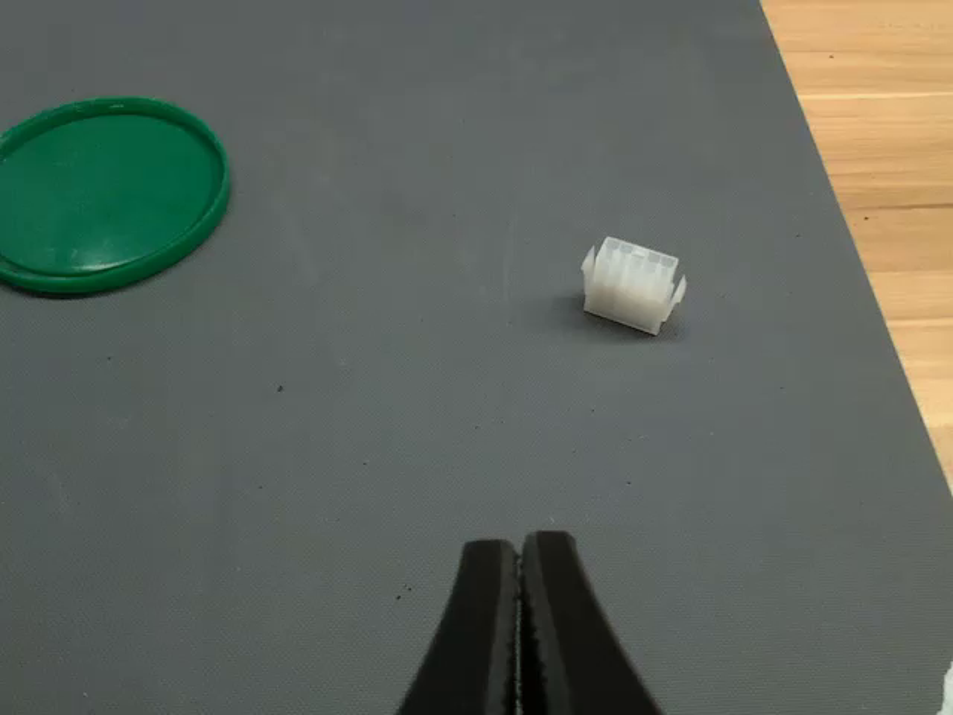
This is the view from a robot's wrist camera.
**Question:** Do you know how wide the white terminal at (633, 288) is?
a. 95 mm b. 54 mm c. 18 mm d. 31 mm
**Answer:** d

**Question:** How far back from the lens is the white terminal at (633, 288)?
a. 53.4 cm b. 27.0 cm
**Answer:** b

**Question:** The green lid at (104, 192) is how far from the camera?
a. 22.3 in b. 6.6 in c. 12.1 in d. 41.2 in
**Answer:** c

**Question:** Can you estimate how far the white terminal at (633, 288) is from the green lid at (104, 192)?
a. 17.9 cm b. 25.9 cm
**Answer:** a

